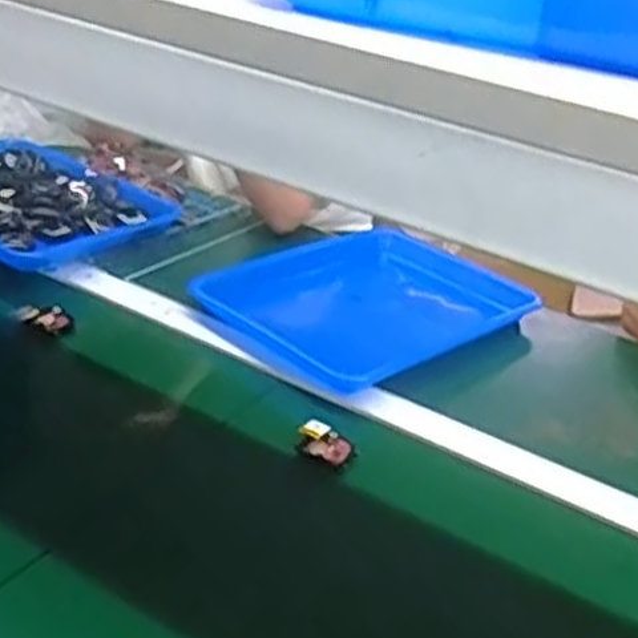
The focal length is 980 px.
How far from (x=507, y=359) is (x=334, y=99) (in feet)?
2.307

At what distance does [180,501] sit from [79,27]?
0.496 meters

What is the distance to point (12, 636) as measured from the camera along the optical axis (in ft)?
2.059

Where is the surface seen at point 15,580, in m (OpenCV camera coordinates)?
(-0.198, 0.169, 0.650)

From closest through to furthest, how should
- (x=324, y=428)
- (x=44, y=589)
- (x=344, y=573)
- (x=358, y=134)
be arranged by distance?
(x=358, y=134)
(x=44, y=589)
(x=344, y=573)
(x=324, y=428)

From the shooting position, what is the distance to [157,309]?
985 mm

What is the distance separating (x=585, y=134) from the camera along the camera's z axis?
285 millimetres

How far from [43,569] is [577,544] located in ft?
1.258

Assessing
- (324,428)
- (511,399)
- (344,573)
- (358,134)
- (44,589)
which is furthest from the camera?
(511,399)

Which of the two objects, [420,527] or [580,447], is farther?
[580,447]

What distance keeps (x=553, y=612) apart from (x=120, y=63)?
50.1 cm

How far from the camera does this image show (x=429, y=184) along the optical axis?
1.048 ft

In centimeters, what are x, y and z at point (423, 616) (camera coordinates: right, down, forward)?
(7.4, 21.0, 70.9)

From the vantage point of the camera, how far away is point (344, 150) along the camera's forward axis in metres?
0.335

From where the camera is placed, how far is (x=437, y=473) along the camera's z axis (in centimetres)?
80.1

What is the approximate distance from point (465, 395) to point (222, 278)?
273 mm

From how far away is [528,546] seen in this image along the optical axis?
736 millimetres

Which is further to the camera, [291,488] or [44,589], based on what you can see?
[291,488]

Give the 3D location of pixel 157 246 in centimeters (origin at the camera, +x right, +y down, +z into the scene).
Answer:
(-18.4, -8.4, 111.6)

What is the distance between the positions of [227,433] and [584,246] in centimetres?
56.2

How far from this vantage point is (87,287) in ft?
3.305

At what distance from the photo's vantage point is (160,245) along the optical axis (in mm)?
1117
